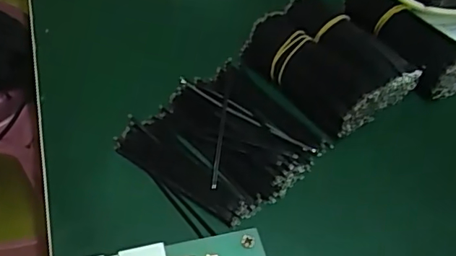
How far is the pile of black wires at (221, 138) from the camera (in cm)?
33.9
